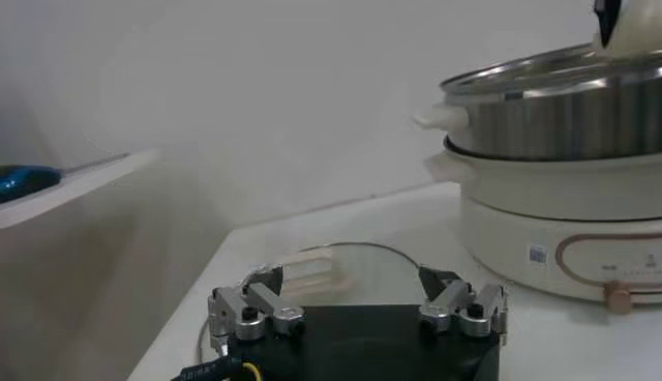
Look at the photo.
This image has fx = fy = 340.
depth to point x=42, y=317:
82.5 cm
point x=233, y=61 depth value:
64.4 cm
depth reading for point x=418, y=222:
57.0 cm
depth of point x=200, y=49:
63.7 cm
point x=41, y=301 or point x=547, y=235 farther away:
point x=41, y=301
